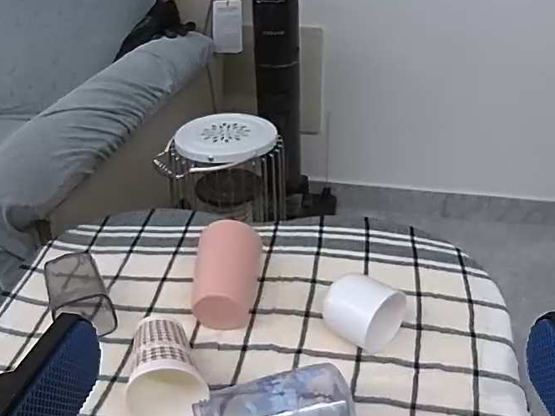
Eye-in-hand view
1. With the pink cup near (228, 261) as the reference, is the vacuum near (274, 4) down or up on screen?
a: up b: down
a
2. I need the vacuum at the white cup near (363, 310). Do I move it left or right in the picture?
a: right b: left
a
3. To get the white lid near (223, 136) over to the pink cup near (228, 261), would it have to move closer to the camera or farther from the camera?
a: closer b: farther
a
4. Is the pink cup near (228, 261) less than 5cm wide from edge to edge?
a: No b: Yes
a
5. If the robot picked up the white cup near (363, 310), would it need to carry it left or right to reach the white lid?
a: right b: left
b
